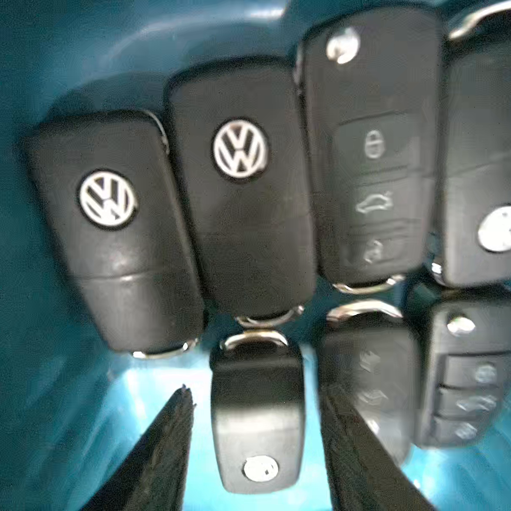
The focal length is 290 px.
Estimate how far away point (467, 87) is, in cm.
6.5
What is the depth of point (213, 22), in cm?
6.9
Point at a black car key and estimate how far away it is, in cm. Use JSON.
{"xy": [100, 164], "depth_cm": 6.5}
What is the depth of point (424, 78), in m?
0.063
